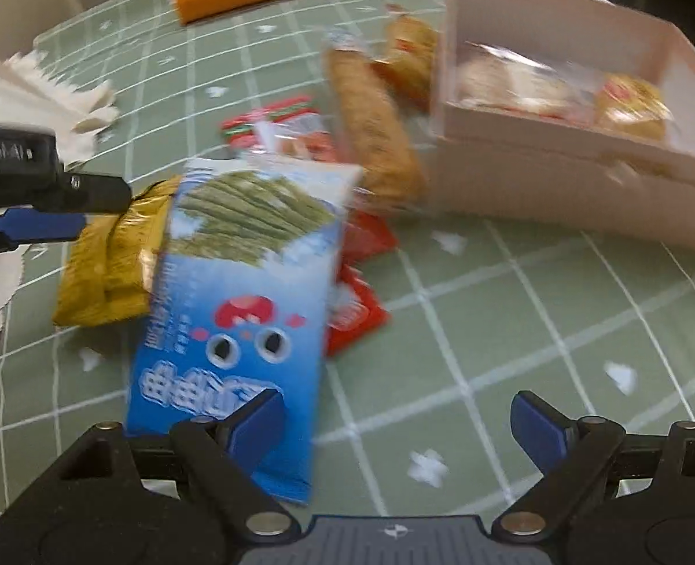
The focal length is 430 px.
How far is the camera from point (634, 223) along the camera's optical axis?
0.645 ft

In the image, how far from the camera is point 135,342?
0.663ft

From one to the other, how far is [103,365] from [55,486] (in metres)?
0.160

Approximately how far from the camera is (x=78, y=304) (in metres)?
0.184

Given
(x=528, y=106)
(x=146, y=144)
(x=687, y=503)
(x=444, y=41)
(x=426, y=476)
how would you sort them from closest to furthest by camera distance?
(x=687, y=503)
(x=426, y=476)
(x=444, y=41)
(x=528, y=106)
(x=146, y=144)

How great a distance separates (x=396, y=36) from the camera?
0.884 ft

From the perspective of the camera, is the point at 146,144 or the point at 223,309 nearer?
the point at 223,309

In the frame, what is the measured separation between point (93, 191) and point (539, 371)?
0.210 metres

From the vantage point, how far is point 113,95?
1.042 feet

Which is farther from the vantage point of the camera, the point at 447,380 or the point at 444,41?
the point at 444,41

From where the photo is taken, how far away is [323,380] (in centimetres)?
18.5

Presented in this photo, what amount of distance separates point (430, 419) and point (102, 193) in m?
0.172

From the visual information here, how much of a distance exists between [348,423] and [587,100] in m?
0.281

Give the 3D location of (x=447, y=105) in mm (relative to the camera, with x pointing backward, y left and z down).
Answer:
(-170, -41, -76)

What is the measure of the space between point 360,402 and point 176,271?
3.85 inches

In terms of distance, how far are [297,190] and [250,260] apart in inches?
1.46

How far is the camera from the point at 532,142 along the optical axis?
0.173 m

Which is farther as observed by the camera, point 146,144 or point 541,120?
point 146,144

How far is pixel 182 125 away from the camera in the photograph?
28.9 cm

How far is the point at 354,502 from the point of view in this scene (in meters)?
0.157

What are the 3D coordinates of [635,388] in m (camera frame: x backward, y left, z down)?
(-0.165, -0.133, 0.049)

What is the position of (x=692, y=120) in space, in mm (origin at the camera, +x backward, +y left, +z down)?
(-229, -252, -125)

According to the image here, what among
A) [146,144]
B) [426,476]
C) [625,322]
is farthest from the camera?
[146,144]
